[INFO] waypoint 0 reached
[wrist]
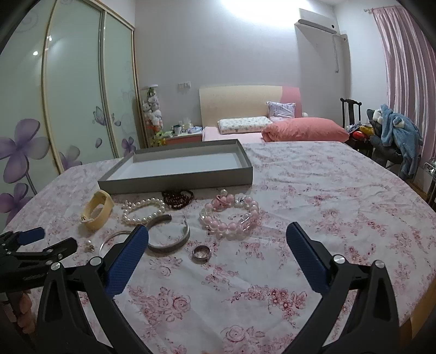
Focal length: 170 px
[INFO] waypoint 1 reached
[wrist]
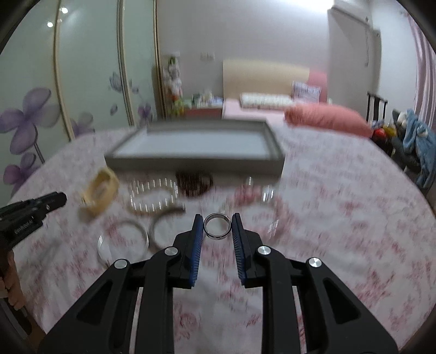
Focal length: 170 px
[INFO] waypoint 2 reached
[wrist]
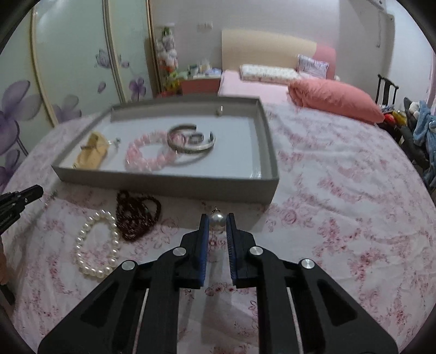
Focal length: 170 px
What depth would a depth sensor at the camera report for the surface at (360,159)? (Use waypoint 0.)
around 0.38m
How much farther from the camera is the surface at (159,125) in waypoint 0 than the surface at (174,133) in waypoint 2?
1.88m
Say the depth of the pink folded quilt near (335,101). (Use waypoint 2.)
around 0.79m
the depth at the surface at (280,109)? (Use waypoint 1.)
around 1.67m
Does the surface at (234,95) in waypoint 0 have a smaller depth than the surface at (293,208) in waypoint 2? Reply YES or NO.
NO
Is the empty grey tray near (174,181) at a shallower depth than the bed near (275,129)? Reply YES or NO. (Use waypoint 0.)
YES
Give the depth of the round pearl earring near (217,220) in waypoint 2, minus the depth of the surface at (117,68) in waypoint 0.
-1.29m
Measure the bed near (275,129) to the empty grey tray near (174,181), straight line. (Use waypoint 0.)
around 1.16m
